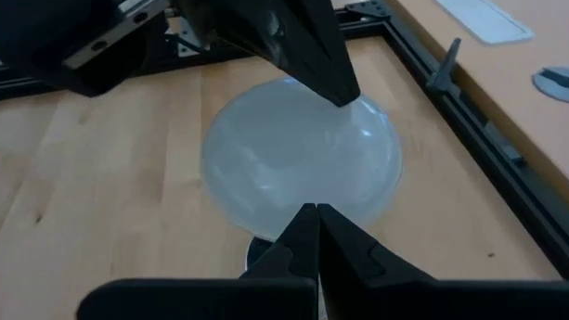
3D distance between the point at 449,249 and the point at 2,178 - 0.504 m
est. distance the point at 439,210 to the point at 393,249 - 0.065 m
camera depth of the point at 2,178 - 0.368 m
camera depth of the point at 449,249 - 0.265 m
